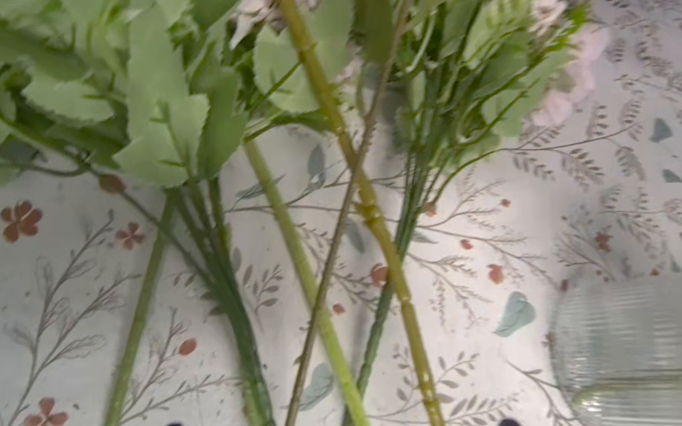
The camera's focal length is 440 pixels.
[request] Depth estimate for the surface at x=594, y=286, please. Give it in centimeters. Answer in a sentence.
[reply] Relative to the camera, the surface at x=594, y=286 sits at a depth of 28.0cm.
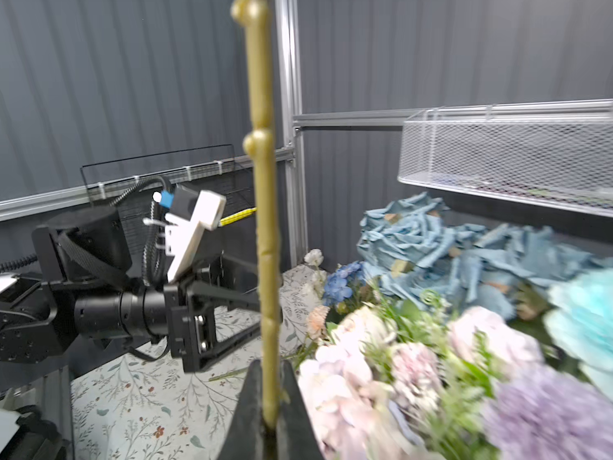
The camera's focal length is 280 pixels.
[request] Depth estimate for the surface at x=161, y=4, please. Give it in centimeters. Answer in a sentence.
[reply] Relative to the camera, the surface at x=161, y=4 sits at a depth of 55.5cm.
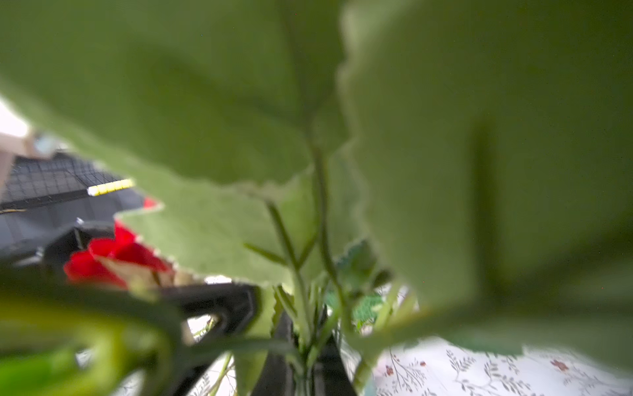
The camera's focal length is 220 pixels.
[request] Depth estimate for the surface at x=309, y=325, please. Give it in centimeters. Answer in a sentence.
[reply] Relative to the camera, the surface at x=309, y=325 sits at a depth of 7.9cm.
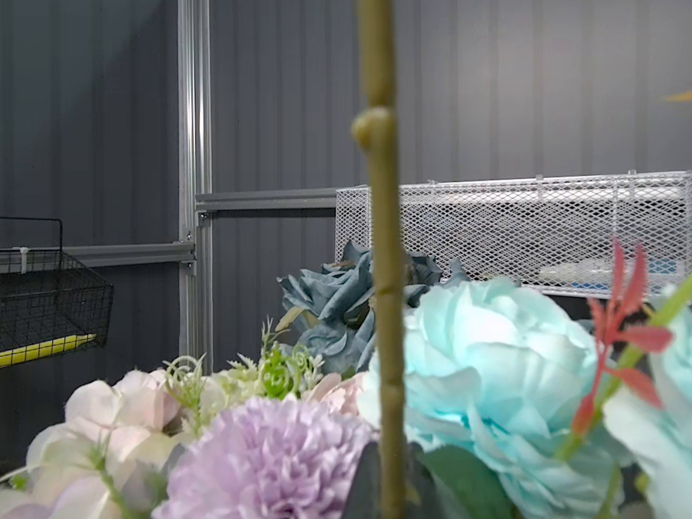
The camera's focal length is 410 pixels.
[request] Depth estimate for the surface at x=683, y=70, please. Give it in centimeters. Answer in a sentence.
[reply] Relative to the camera, the surface at x=683, y=70 sits at a depth of 37.4cm.
